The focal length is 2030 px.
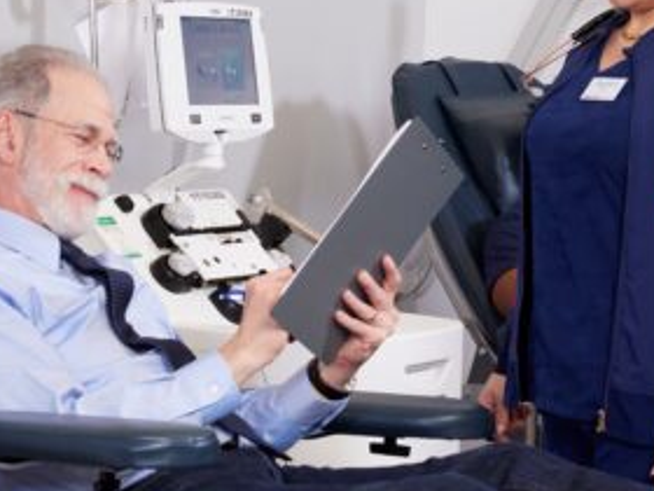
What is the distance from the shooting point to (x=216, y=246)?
3212 millimetres

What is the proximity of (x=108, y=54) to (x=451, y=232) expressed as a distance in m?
0.64

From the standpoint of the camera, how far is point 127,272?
2.47m

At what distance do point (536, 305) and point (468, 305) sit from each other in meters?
0.90

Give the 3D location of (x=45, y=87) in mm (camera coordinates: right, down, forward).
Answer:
(-324, -182, 2364)

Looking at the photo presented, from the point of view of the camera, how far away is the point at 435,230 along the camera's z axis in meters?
3.43

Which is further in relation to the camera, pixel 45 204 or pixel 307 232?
pixel 307 232

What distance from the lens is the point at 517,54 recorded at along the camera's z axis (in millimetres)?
4142

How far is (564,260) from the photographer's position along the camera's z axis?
2.45m

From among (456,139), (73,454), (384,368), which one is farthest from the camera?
(456,139)

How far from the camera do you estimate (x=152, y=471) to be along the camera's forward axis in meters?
2.26

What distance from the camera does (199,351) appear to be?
2989 mm

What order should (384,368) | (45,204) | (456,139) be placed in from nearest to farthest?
(45,204) → (384,368) → (456,139)

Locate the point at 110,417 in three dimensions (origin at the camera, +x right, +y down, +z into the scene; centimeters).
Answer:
(-22, 18, 213)

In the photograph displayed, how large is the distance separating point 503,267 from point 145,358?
1.02 metres

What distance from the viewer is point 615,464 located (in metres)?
2.41

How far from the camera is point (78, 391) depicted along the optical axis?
2.22 m

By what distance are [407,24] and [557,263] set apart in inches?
82.0

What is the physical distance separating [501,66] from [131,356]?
159 cm

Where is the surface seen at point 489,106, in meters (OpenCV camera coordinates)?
(0.29, -0.25, 3.61)

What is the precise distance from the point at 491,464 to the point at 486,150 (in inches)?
49.0

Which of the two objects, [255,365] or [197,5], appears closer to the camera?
[255,365]
